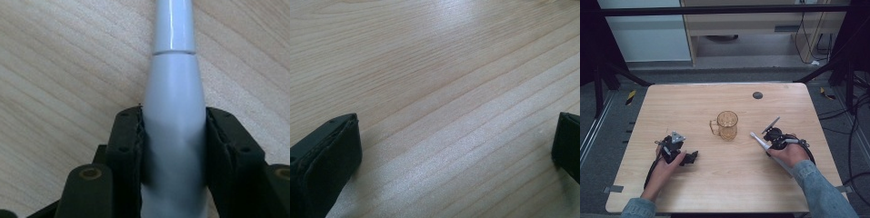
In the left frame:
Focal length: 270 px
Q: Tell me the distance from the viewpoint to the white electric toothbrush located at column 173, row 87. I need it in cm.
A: 8.4 centimetres.
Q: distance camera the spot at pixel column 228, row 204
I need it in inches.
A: 2.9 inches.
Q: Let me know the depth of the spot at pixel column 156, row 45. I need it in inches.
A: 3.4 inches.
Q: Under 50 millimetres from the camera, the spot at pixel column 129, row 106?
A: Nope.
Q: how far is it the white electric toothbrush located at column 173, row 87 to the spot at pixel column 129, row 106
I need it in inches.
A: 1.3 inches.
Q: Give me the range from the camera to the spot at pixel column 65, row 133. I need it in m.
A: 0.112 metres.
